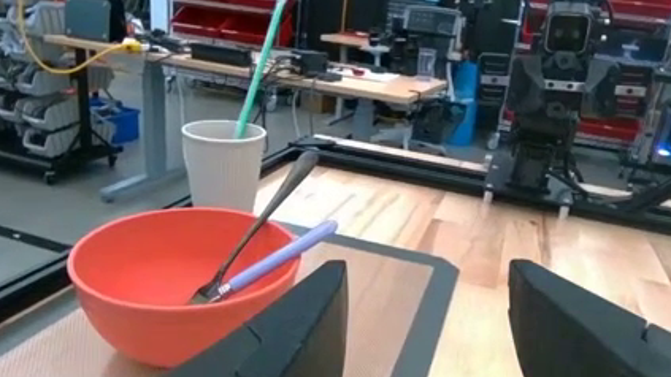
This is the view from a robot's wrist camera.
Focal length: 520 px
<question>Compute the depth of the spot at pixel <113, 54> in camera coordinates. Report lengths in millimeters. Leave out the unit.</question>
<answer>2564</answer>
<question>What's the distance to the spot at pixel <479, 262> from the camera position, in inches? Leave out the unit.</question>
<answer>21.3</answer>
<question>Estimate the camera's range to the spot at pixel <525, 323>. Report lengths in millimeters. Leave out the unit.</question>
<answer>91</answer>
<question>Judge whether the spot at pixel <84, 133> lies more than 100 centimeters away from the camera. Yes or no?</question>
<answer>Yes</answer>
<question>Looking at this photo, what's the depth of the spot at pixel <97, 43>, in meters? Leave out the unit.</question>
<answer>2.494</answer>
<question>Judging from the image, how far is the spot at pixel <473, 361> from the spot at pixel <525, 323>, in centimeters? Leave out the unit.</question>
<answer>31.6</answer>
